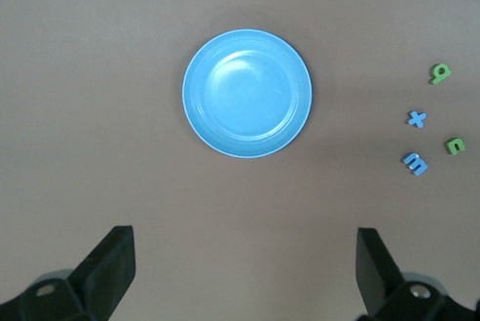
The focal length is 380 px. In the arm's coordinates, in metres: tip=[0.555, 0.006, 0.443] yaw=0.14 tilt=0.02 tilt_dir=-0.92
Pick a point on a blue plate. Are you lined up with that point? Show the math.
Blue plate: pixel (247, 82)
Going straight down, the gripper lands at: (260, 116)
Offset right in the picture ≈ -0.019 m
Offset up in the picture ≈ 0.054 m
Picture right, in the arm's axes = (cos(yaw), sin(yaw)) = (cos(0.14), sin(0.14)) = (0.990, 0.140)
Picture up, in the arm's axes = (-sin(yaw), cos(yaw)) = (-0.140, 0.990)
Move = offset right × picture right + offset up × picture up = -0.019 × (0.990, 0.140) + 0.054 × (-0.140, 0.990) = (-0.026, 0.051) m
New position = tip + move = (0.555, 0.006) + (-0.026, 0.051) = (0.529, 0.057) m
Length of the move = √((-0.026)² + 0.051²) = 0.057 m
Lined up (within 0.02 m)? 0.057 ≥ 0.02, so no
